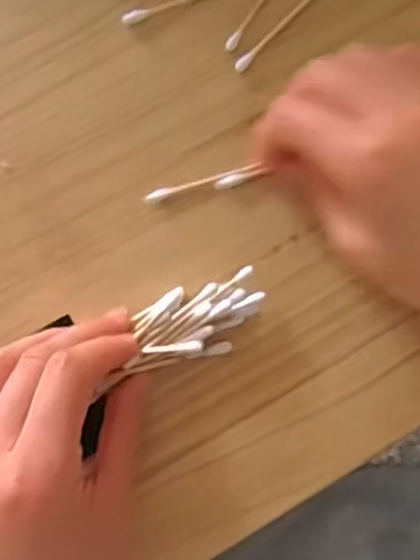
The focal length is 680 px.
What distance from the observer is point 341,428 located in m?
0.32

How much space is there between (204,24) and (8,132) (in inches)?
4.22

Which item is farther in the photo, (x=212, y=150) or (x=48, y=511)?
(x=212, y=150)

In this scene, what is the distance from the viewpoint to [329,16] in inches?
12.42

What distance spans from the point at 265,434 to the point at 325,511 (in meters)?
0.16

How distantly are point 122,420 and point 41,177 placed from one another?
11.8cm

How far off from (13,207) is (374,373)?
0.598 ft

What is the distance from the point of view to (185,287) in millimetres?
320

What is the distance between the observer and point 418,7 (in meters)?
0.32

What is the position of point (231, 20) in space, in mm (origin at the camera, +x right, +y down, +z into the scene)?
(11, -124, 316)

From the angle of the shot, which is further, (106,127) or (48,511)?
(106,127)

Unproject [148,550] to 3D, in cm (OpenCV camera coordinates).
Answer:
(-2.7, 11.6, 31.0)

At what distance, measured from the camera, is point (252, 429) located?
31.7 cm

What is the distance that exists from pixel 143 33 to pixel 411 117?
0.14 m

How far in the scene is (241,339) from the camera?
1.041ft

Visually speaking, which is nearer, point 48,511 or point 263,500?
point 48,511

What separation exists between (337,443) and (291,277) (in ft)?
0.25

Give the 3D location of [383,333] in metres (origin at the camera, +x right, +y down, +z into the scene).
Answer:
(0.078, 0.024, 0.315)

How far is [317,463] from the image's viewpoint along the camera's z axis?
318 mm

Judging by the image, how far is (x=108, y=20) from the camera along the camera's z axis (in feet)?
1.05

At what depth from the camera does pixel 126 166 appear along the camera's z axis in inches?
12.58
